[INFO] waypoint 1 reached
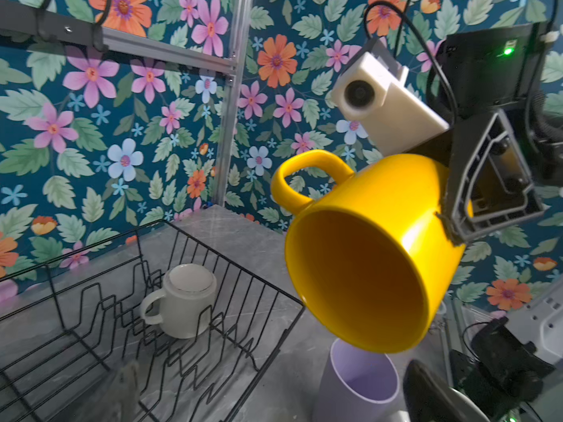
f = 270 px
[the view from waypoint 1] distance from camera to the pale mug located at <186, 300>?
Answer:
Around 39.4 cm.
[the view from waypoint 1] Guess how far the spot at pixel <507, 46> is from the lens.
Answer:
Around 21.7 cm.
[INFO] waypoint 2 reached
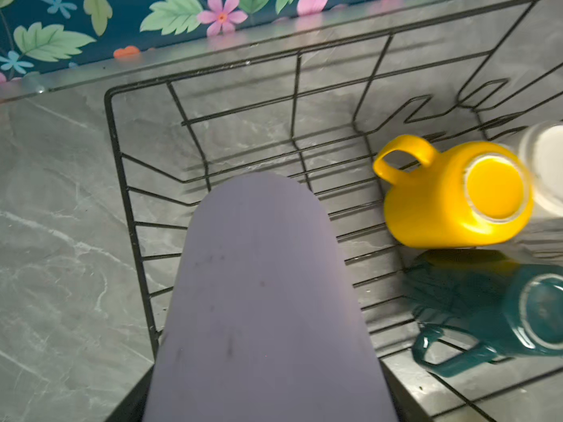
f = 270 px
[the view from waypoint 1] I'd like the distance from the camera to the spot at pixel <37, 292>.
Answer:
Around 46.8 cm.
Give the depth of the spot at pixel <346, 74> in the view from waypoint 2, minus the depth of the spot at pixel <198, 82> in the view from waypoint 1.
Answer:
-33.9 cm.
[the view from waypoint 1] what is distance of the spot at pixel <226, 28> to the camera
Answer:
Around 71.7 cm.
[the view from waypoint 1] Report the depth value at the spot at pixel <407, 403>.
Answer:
Around 9.1 cm.
